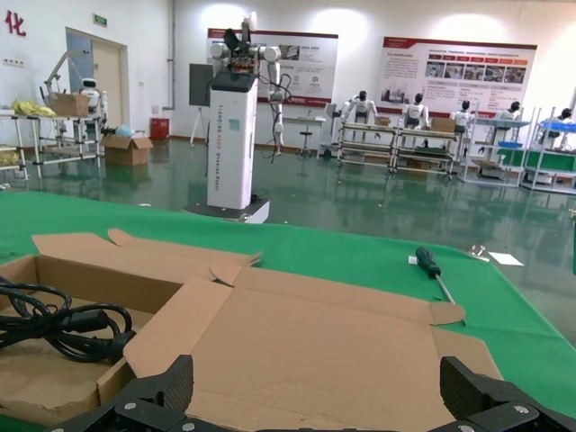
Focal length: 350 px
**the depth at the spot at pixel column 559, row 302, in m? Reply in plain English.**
Estimated at 2.30 metres.

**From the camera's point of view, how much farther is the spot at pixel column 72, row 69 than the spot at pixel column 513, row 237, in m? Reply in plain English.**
Roughly 1.82 metres.

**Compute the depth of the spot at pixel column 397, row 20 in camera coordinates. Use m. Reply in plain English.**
Maybe 6.03 metres.

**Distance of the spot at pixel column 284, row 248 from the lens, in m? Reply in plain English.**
Close to 0.70 metres.

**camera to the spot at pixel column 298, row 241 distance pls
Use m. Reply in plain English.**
The spot at pixel column 298, row 241 sits about 0.74 metres away.

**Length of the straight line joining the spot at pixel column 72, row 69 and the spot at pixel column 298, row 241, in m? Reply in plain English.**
Estimated: 6.08 metres.

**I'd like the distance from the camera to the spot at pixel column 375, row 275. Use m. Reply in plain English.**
Maybe 0.62 metres.

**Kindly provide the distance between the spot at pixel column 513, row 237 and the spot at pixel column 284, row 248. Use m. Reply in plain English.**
~3.56 metres

